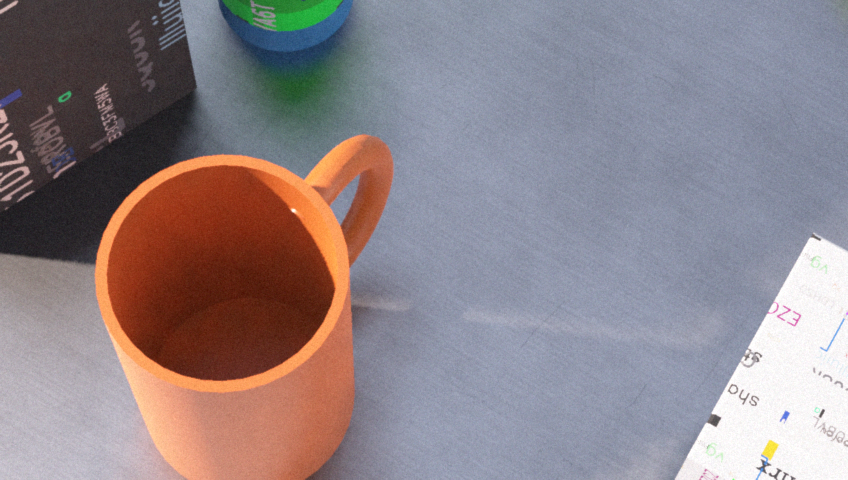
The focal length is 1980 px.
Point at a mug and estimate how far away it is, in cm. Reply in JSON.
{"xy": [241, 307], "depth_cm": 62.9}
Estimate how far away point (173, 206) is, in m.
0.547
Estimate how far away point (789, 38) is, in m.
0.672
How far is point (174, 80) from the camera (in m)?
0.645
